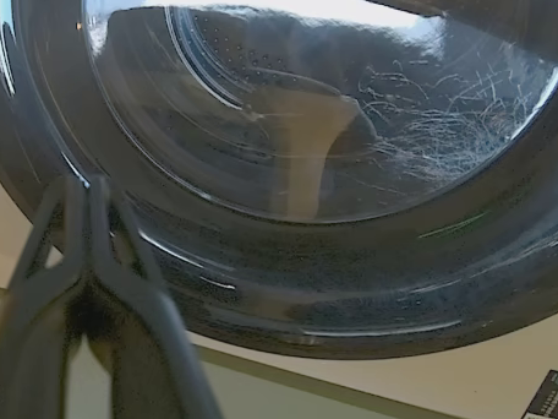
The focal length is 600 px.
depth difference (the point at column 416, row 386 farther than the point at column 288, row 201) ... 8.3 centimeters.
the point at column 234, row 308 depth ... 47.3 centimeters.
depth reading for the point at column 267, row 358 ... 54.6 centimeters.
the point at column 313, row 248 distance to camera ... 45.9 centimeters.
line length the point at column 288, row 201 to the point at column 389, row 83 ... 10.4 centimeters.
